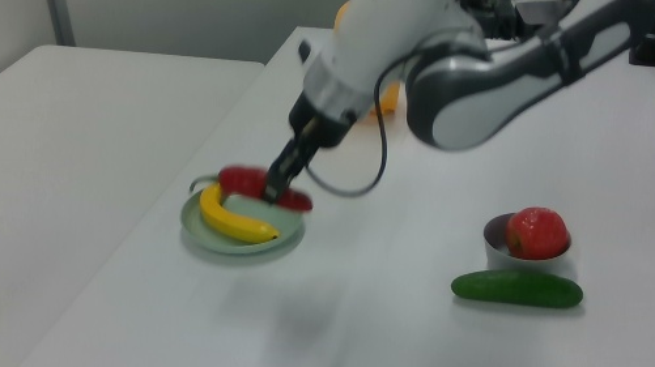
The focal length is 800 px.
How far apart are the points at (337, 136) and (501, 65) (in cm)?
21.9
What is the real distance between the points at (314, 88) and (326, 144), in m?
0.08
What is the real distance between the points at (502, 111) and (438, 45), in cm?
10.3
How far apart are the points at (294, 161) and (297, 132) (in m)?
0.04
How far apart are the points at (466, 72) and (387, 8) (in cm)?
10.4
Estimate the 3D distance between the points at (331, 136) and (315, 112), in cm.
3.6
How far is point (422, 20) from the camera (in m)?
0.83
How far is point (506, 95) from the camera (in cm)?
80.5
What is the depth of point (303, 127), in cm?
95.3
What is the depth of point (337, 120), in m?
0.94
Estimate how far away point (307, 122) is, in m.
0.95
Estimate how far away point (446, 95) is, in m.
0.81
